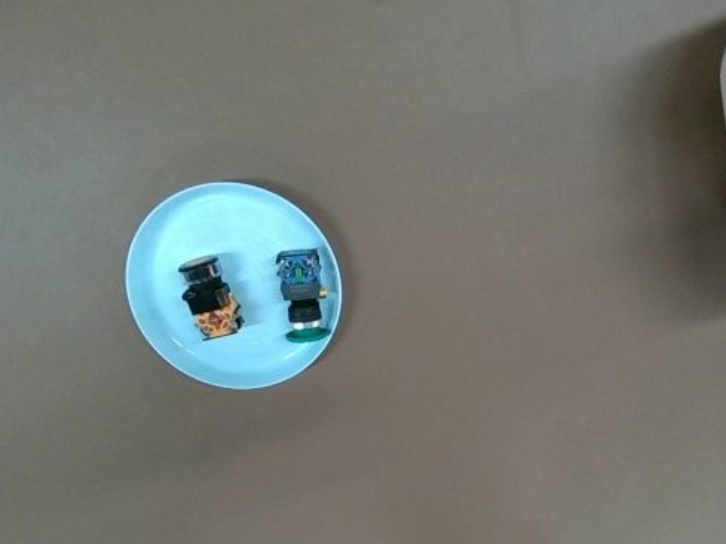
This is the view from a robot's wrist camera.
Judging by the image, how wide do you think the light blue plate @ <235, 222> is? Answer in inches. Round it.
Around 7 inches, I'd say.
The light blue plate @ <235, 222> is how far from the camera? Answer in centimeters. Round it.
The light blue plate @ <235, 222> sits about 50 centimeters away.
